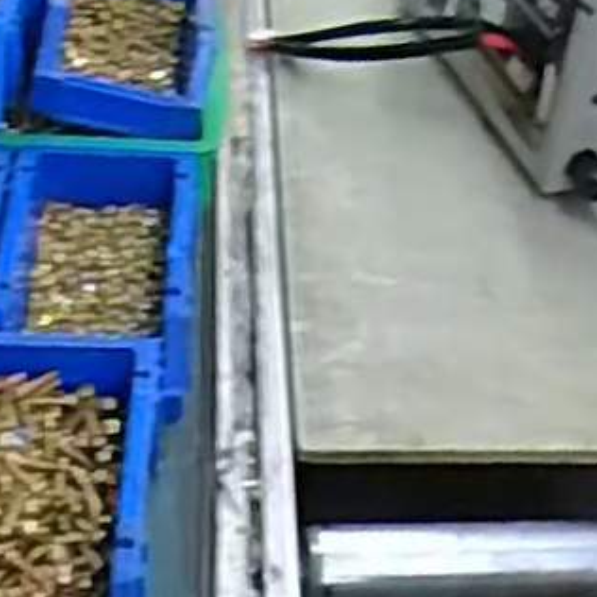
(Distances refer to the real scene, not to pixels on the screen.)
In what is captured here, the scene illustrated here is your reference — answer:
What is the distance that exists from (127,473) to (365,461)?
174mm

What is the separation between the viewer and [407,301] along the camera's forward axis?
0.771 m

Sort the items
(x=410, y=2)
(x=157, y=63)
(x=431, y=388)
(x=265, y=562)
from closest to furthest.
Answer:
(x=265, y=562)
(x=431, y=388)
(x=157, y=63)
(x=410, y=2)

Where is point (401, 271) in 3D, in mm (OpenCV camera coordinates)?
(66, -18, 795)

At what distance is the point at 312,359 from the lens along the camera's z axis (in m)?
0.729

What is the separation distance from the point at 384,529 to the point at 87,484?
17.7cm

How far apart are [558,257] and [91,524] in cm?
37.1

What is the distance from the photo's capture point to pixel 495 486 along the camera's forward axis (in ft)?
2.269

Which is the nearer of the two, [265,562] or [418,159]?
[265,562]

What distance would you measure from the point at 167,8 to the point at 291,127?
15.8 centimetres

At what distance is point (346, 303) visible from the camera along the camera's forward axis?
2.526 feet

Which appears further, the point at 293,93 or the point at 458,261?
the point at 293,93

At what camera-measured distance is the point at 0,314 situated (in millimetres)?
630

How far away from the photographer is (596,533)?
2.243 feet

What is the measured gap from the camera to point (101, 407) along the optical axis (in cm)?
60.9

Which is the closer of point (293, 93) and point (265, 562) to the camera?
point (265, 562)

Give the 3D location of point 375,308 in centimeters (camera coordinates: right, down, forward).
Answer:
(4.7, 0.6, 76.7)

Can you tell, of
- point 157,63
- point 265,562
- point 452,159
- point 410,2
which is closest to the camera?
point 265,562

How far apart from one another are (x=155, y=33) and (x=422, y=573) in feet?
1.259

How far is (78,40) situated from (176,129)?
0.377 feet

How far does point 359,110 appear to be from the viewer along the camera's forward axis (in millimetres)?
952

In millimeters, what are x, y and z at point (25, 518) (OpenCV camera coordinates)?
(-120, 96, 560)

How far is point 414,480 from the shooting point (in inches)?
27.12
